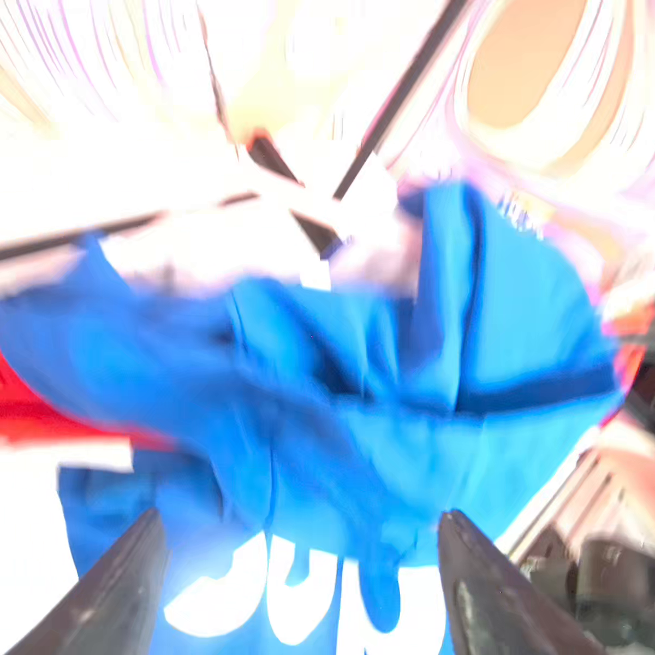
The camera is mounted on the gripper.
> how much do we shift the wrist sideways to center the fingers on the blue jacket
A) 2.6 cm to the right
B) 2.6 cm to the left
A) 2.6 cm to the right
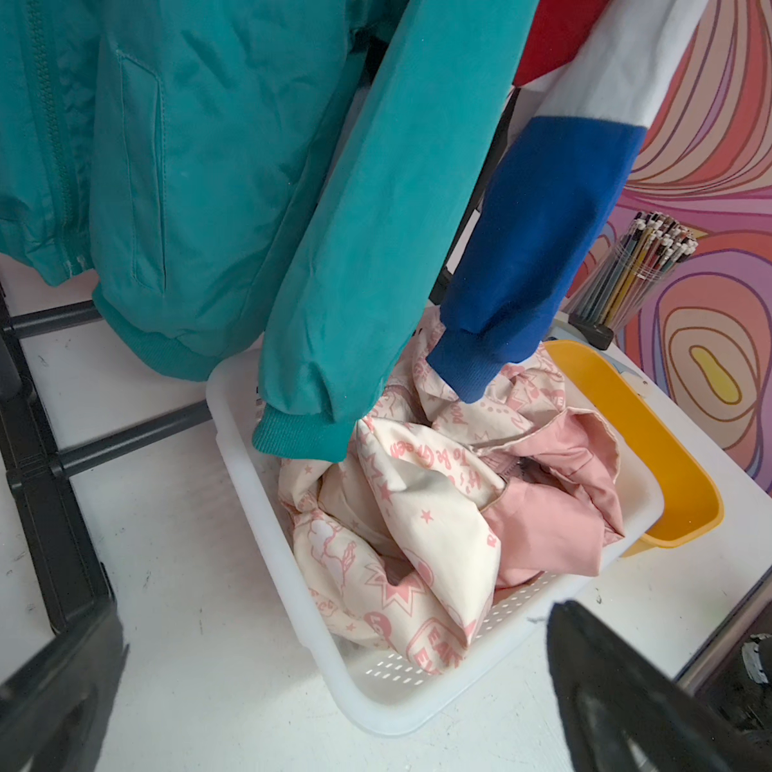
> how much do we shift the wrist sideways to center the fingers on the teal jacket
A) 9.8 cm to the right
B) 9.8 cm to the left
B) 9.8 cm to the left
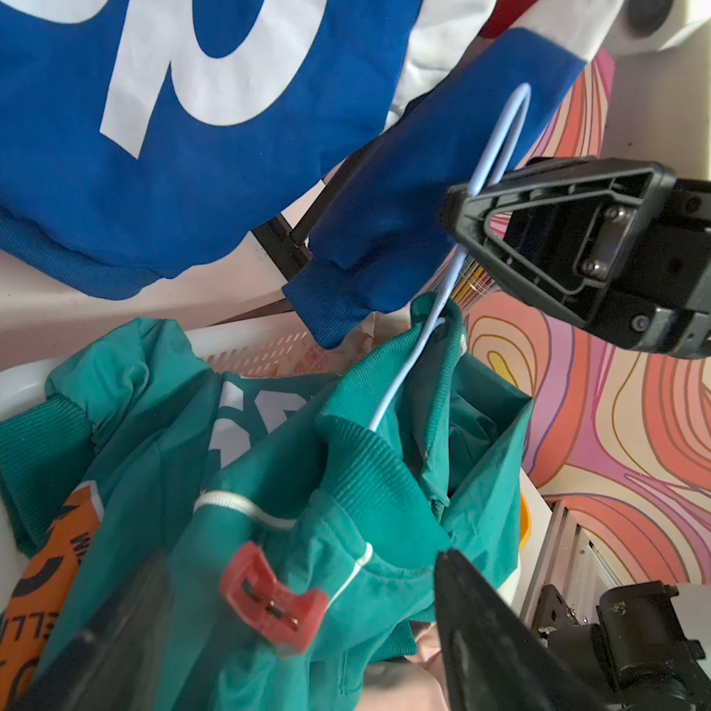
> how much do we shift the wrist sideways to center the fingers on the teal jacket
A) 2.4 cm to the left
B) 2.4 cm to the right
A) 2.4 cm to the left
